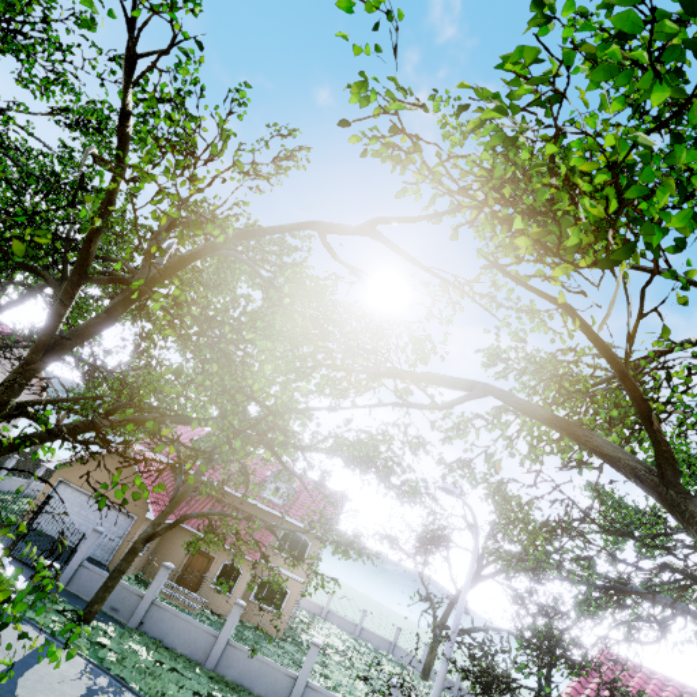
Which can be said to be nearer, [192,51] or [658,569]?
[658,569]

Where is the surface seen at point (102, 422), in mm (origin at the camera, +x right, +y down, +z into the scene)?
(-4849, 1432, 9100)

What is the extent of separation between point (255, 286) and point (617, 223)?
4049 millimetres

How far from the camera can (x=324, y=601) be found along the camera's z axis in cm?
6059

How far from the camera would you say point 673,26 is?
5.71 feet

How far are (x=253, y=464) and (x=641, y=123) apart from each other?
33.8 meters

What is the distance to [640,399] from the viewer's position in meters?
3.92

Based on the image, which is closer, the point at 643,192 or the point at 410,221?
the point at 643,192

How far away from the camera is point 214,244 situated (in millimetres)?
8676

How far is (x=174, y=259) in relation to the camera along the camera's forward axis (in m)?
8.94

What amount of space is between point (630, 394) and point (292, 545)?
29.9 meters

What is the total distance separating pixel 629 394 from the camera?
156 inches

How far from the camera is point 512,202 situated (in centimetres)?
345

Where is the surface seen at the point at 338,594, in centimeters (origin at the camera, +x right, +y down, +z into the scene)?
(-147, 4303, 7963)

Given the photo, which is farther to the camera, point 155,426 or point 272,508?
point 272,508

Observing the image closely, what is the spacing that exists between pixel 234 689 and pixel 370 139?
21.0 m

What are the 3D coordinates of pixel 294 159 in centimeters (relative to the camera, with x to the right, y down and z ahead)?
(-149, -538, 1217)

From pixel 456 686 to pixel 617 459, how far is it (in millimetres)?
40904

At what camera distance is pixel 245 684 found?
61.7 feet

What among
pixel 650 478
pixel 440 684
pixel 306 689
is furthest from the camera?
pixel 306 689

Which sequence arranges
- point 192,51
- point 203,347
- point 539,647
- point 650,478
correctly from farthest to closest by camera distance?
point 539,647, point 203,347, point 192,51, point 650,478

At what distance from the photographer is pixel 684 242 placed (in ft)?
10.8

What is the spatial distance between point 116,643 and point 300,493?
1752cm
